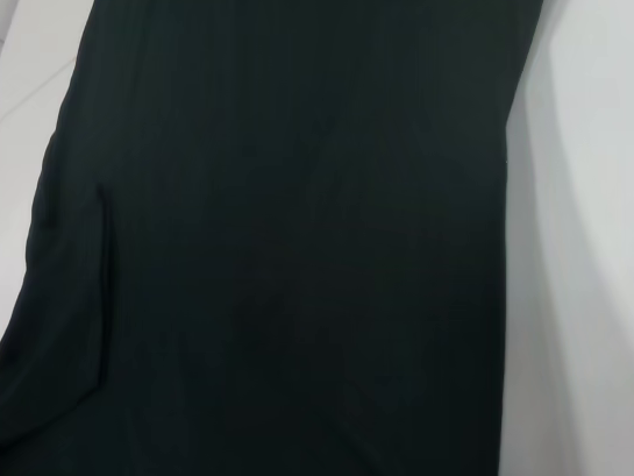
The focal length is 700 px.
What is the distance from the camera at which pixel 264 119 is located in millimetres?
411

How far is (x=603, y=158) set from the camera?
26.0 centimetres

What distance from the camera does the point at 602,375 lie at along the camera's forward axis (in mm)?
232

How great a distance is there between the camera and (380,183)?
32.6cm

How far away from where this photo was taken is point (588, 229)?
0.254 meters

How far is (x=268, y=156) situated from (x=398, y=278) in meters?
0.129

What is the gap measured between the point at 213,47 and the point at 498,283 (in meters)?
0.295

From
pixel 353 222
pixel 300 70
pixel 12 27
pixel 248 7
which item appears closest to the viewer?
pixel 353 222

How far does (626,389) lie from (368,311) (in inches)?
4.32

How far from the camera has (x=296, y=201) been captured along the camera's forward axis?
1.192 feet

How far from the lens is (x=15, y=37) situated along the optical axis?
0.985 meters

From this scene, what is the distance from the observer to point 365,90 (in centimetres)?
35.9

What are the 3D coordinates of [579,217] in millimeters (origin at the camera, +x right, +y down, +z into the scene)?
(95, -8, 258)

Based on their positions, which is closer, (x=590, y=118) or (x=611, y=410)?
(x=611, y=410)

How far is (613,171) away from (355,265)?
4.50 inches

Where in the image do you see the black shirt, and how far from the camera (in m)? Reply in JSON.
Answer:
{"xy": [300, 250], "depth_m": 0.345}

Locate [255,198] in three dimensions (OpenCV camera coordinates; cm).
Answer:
(-3.4, -2.2, 38.5)

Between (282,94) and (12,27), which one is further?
(12,27)
